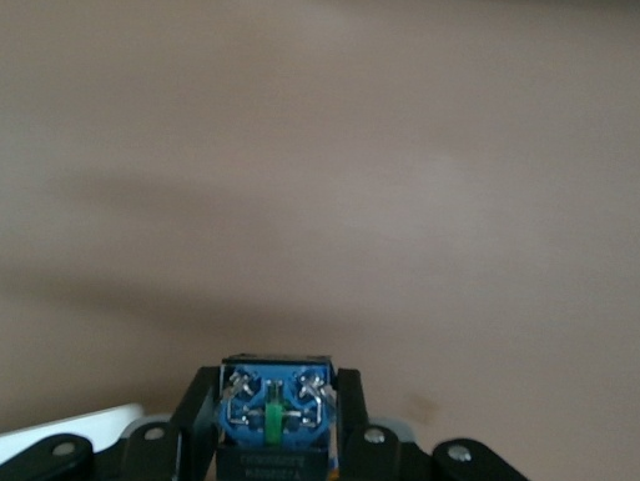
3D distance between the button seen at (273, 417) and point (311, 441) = 13 mm
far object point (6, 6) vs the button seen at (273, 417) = Point (6, 6)
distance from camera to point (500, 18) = 485 mm
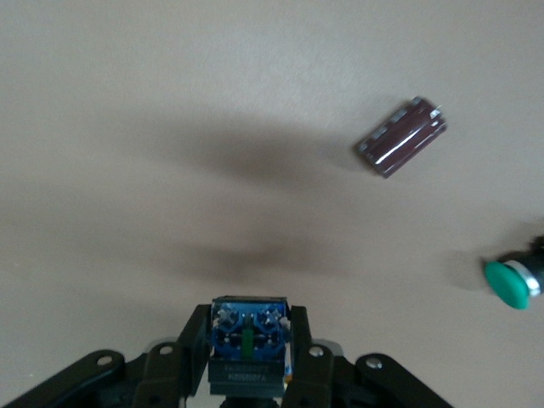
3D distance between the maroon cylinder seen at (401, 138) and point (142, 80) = 182 mm
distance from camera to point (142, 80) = 230 mm
